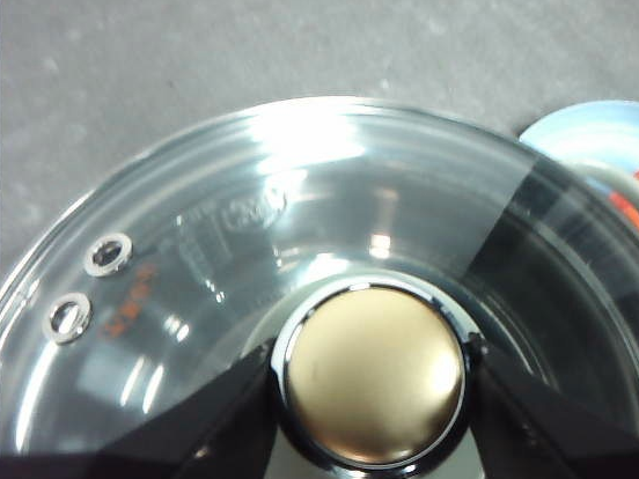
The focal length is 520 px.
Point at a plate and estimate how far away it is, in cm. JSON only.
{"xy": [625, 134], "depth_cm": 39.2}
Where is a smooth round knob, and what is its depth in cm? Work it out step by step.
Location: (376, 369)
Edge pixels: (375, 287), (375, 464)
Size in pixels = 464 − 287 = 177 px
True size ≈ 3.8 cm
Distance = focal length × true size / size in pixels = 520 × 3.8 / 177 = 11.2 cm
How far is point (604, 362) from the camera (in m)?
0.201
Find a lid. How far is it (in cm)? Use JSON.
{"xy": [196, 251], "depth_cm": 21.8}
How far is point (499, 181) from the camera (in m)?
0.219
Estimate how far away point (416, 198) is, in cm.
22.5
